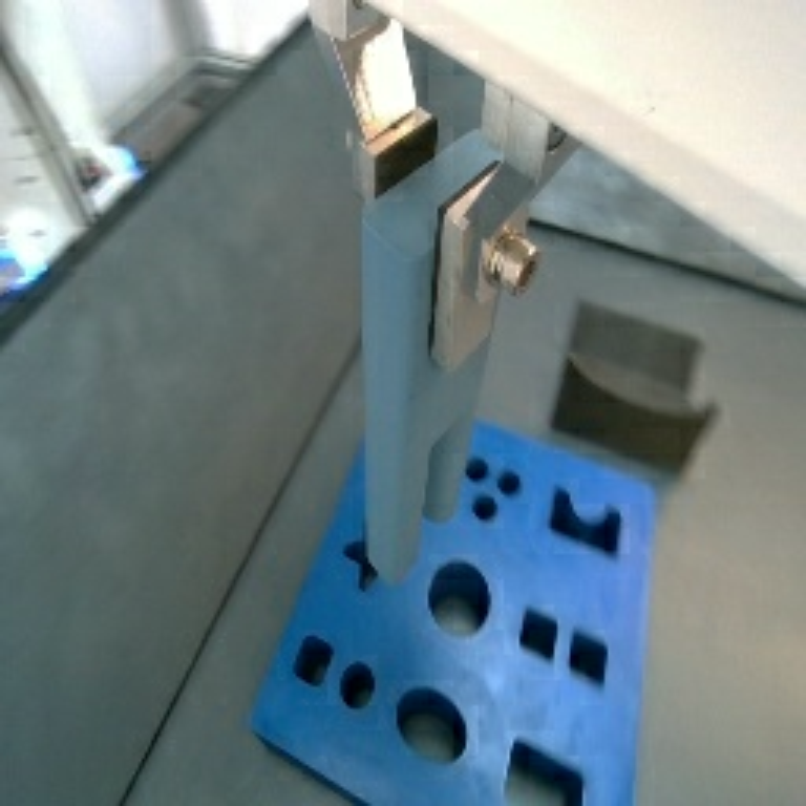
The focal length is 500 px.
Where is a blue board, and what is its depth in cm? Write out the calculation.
Pixel: (508, 669)
Endpoints: (296, 605), (644, 631)
Span in pixels = √((644 - 296)² + (631 - 605)²) = 349 px
Real span ≈ 23.9 cm
Distance from the camera = focal length × real span / span in pixels = 500 × 23.9 / 349 = 34.2 cm
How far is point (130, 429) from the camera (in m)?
0.37
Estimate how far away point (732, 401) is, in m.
0.48
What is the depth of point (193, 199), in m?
0.42
